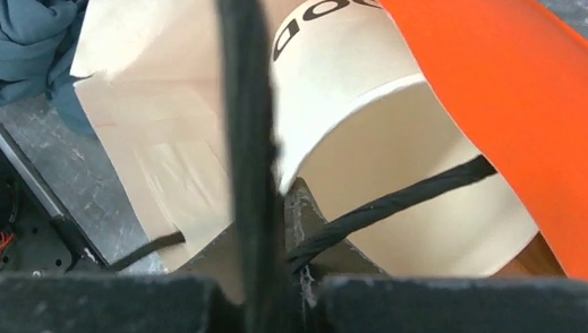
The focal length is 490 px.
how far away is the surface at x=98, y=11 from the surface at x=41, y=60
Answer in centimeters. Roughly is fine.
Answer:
26 centimeters
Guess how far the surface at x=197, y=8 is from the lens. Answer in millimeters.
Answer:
208 millimeters
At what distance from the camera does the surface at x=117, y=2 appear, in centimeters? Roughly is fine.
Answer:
20 centimeters
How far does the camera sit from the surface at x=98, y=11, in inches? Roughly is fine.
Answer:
8 inches
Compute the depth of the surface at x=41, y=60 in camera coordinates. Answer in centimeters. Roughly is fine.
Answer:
42 centimeters
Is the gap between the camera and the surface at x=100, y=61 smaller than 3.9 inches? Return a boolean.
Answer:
false
